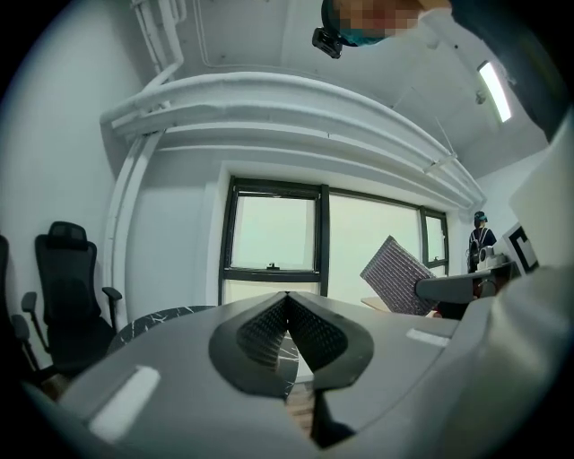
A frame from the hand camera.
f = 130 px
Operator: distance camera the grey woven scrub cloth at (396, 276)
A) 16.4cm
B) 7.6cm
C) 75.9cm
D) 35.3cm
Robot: A
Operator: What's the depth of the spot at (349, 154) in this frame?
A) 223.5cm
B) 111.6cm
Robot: B
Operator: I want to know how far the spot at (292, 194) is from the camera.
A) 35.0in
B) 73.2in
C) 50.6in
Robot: C
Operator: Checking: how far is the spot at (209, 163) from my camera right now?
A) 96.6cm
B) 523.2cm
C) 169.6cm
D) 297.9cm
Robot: A
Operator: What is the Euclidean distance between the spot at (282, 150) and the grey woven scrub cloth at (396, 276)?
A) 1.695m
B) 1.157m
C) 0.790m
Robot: B
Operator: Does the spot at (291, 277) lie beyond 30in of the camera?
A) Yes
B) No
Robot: A
